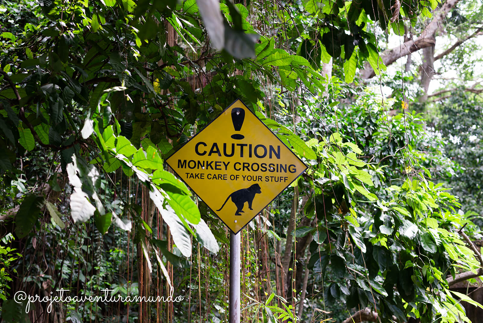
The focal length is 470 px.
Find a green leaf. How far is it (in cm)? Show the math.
Pixel: (173, 224)
Endpoints: (154, 190), (190, 255)
Size in pixels = sqrt((190 - 154)^2 + (255 - 190)^2) = 74 px
Physical size: about 27.0 cm
Depth = focal length * physical size / size in pixels = 470 * 27.0 / 74 = 171.5 cm
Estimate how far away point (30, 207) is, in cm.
180.7
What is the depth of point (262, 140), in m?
2.49
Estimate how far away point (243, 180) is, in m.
2.44
